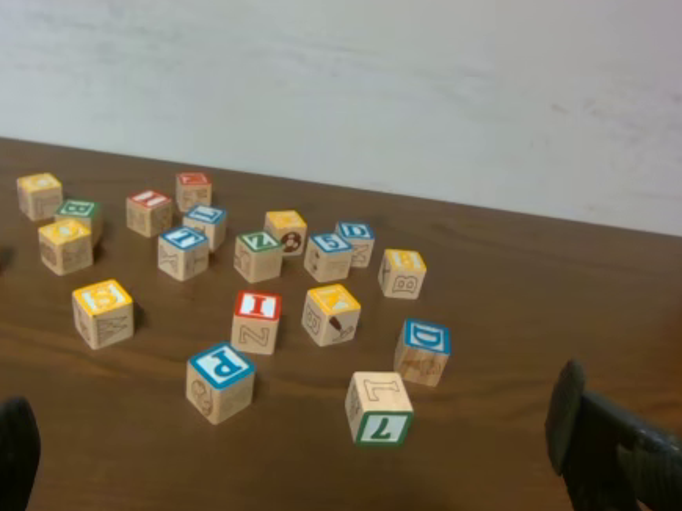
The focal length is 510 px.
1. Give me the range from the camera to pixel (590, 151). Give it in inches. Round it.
Approx. 25in.
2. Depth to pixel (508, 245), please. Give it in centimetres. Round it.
Approx. 57cm.
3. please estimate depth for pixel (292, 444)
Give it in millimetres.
Approx. 291mm.
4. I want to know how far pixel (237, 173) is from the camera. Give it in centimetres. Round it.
Approx. 60cm.
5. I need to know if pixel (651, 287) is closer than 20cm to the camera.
No.
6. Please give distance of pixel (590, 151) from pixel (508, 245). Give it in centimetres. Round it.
Approx. 16cm.
